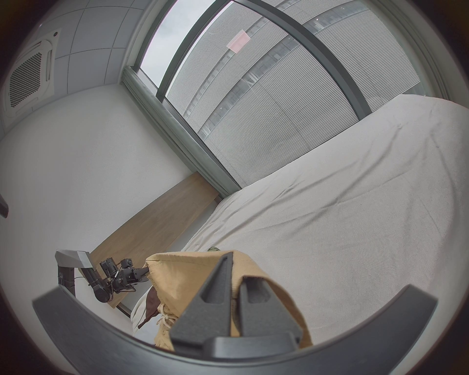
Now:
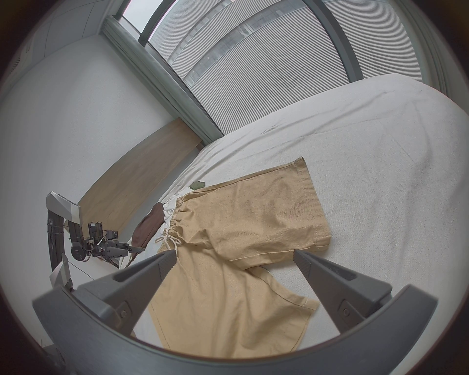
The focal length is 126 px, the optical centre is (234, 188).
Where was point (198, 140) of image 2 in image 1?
[215, 193]
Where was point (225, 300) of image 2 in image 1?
out of view
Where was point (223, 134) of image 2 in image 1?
[240, 187]
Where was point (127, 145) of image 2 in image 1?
[146, 199]
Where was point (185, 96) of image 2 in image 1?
[202, 152]
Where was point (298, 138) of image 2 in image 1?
[320, 208]
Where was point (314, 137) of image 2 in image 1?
[338, 208]
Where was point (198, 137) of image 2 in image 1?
[216, 191]
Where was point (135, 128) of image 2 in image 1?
[154, 182]
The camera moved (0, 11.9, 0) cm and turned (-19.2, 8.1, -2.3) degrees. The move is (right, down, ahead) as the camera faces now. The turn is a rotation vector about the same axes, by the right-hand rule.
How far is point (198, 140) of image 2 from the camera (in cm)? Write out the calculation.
Match in image 1: (215, 193)
Lens distortion: small
Without the rotation = (215, 193) rotated by (19.2, -8.1, 2.3) degrees = (195, 148)
Disparity in y = 148 − 140 = 8 px, too small to triangulate
Depth ≈ 139.2 cm
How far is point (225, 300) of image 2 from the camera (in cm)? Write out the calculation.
Match in image 1: out of view, so can't triangulate
Depth ≈ 16.4 cm
